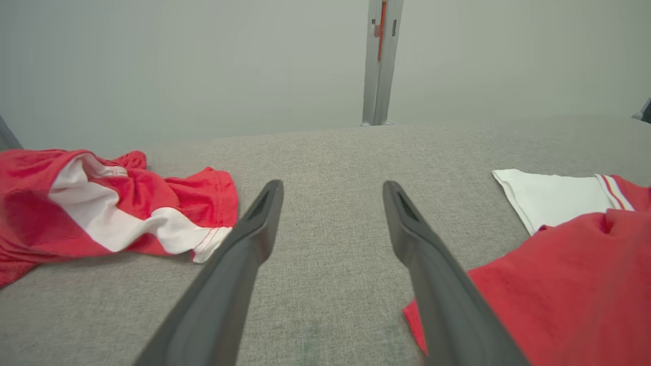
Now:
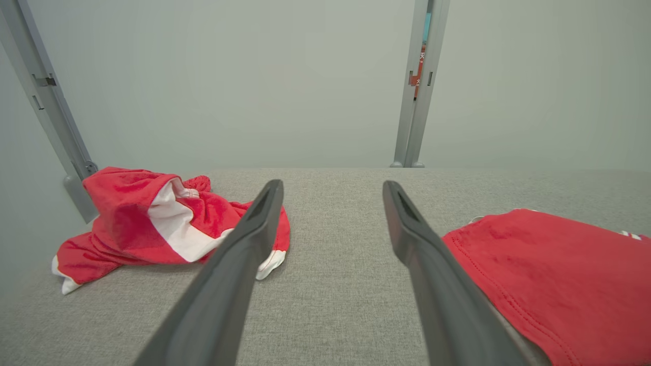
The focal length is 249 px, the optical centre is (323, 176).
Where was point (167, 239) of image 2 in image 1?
[85, 228]
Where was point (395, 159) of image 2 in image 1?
[364, 118]
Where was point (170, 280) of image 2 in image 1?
[95, 275]
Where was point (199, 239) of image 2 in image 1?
[127, 224]
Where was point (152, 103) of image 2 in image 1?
[82, 75]
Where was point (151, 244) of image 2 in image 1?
[66, 236]
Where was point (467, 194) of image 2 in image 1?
[435, 147]
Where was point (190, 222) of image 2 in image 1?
[116, 206]
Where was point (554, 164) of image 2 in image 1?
[519, 114]
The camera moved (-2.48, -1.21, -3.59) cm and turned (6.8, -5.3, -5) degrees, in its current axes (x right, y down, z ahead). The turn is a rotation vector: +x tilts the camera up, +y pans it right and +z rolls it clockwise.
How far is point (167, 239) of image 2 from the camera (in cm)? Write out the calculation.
Match in image 1: (85, 228)
Lens distortion: too large to triangulate
Depth: about 24.1 cm
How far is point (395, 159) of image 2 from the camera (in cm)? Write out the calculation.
Match in image 1: (364, 118)
Lens distortion: small
Corrected for the turn = (364, 118) rotated by (-6.8, 5.3, 5) degrees = (391, 152)
Parallax in y = 152 - 159 = -7 px, too small to triangulate
Depth: about 74.6 cm
